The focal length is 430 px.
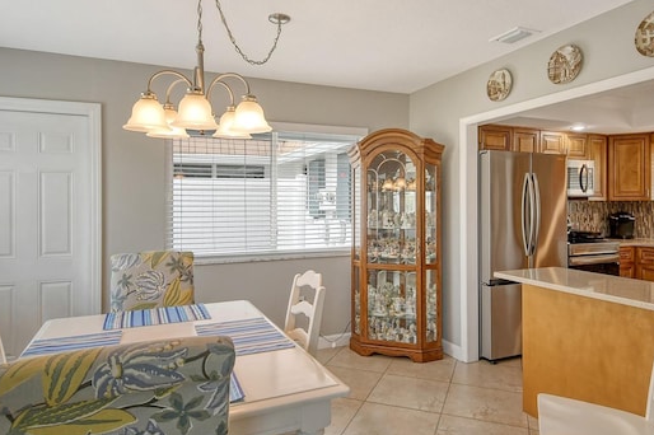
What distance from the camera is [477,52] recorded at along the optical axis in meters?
3.23

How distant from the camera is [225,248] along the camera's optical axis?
149 inches

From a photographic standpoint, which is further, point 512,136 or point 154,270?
point 512,136

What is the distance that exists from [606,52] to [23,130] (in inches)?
154

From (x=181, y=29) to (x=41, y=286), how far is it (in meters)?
2.14

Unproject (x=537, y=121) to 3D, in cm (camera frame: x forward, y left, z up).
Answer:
(431, -210, 96)

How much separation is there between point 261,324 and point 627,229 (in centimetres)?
529

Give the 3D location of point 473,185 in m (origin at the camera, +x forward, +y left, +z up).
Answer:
(3.76, -1.28, 0.28)

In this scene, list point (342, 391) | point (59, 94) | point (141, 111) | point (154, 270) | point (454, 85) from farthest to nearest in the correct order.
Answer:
1. point (454, 85)
2. point (59, 94)
3. point (154, 270)
4. point (141, 111)
5. point (342, 391)

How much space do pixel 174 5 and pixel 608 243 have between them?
4.81 metres

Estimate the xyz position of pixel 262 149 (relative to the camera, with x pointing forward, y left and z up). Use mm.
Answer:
(3906, 583, 616)

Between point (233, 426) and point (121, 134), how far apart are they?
9.04 feet

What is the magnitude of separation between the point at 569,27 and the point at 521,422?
2.51m

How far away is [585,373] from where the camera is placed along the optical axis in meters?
2.40

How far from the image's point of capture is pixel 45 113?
3.18 m

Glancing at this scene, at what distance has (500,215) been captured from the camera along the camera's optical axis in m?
3.78

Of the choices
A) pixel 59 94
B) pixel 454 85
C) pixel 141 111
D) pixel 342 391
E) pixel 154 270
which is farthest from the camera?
pixel 454 85

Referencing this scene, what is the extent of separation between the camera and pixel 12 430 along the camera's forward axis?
85 centimetres

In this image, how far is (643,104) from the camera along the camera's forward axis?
13.5 feet

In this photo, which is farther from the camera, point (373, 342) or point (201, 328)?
point (373, 342)

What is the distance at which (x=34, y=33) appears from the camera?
2.82 metres

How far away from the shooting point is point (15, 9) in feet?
8.11

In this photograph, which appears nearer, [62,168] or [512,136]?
[62,168]
